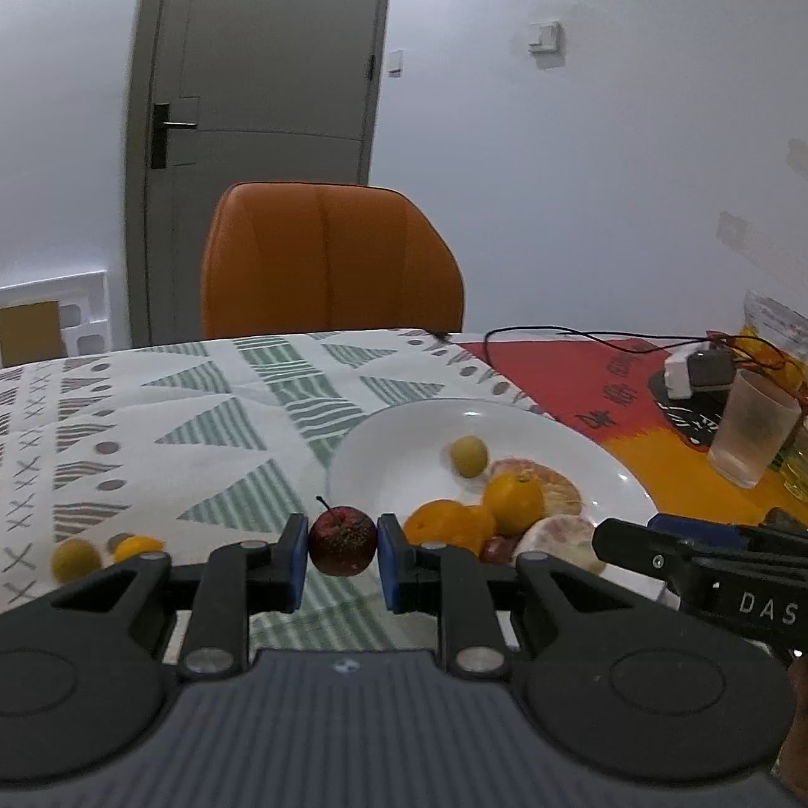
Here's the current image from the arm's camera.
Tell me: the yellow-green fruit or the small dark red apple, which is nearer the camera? the small dark red apple
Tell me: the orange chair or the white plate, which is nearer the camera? the white plate
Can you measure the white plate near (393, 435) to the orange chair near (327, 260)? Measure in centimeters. 54.9 cm
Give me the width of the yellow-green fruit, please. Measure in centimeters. 2.8 cm
